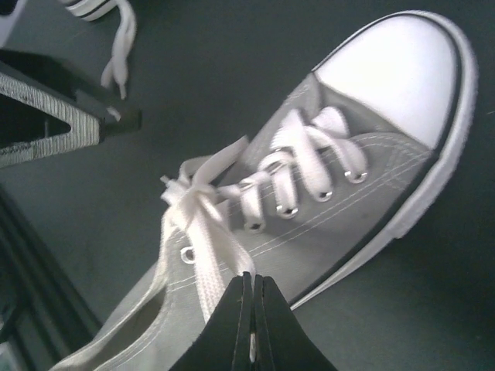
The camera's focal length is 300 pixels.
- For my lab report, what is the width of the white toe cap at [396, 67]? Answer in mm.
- 55 mm
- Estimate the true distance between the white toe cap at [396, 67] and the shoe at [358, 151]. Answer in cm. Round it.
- Around 4 cm, point to point.
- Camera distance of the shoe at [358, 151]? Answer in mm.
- Looks like 125 mm.
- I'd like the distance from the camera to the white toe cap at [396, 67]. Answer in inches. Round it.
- Looks like 5 in.
